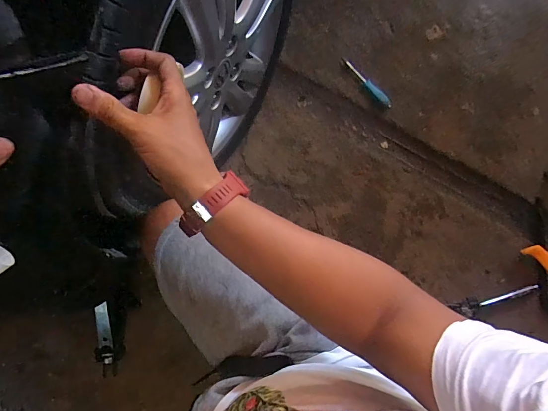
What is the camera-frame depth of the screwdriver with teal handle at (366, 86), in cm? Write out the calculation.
Edge pixels: (341, 58), (390, 108)
Actual size parallel to the image plane ≈ 18.5 cm
Size in pixels = √((390 − 341)² + (108 − 58)²) = 70 px
Focal length ≈ 340 px
Depth = focal length × actual size ÷ size in pixels = 340 × 18.5 ÷ 70 = 89.9 cm
